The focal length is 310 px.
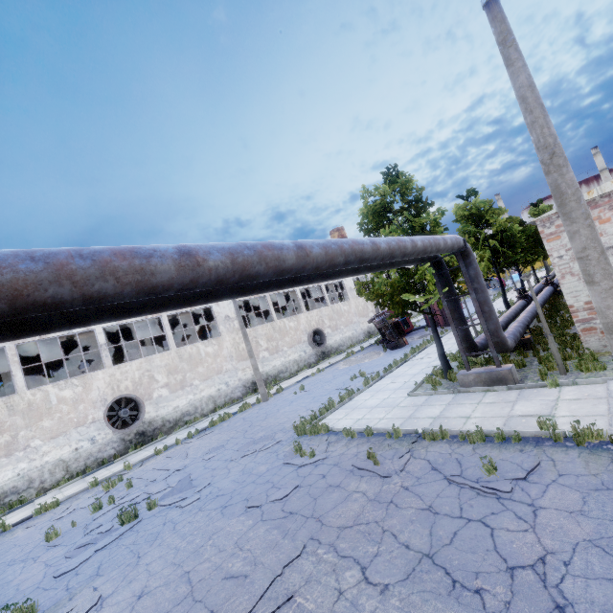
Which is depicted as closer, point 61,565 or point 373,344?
point 61,565

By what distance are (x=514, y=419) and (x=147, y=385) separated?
20361mm

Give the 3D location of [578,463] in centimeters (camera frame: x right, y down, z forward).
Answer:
(504, 290, 567)

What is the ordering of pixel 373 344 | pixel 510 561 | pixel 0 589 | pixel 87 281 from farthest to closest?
1. pixel 373 344
2. pixel 0 589
3. pixel 510 561
4. pixel 87 281

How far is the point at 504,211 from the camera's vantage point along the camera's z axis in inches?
893

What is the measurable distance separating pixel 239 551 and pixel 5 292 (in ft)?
21.6

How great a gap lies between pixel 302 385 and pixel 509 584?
1684 centimetres

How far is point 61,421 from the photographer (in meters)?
17.0

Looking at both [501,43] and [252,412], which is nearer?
[501,43]

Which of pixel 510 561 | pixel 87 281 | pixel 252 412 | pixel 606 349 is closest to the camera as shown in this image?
pixel 87 281

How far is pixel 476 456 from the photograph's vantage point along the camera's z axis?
6906 millimetres

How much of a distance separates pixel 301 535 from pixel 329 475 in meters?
2.14

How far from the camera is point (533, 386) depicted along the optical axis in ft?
30.7

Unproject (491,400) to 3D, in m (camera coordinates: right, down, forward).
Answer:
(5.73, 2.92, 9.48)

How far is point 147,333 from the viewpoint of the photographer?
24.0 metres

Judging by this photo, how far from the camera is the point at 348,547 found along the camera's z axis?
5.47 m

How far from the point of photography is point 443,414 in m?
9.65

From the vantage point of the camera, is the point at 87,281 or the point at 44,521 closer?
the point at 87,281

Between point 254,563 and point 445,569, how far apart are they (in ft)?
11.5

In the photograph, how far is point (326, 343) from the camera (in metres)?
31.9

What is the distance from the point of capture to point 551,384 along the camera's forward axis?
9.00 metres

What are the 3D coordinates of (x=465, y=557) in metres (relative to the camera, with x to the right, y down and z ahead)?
(2.35, 3.71, 4.52)

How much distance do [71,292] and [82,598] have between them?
7.70 meters
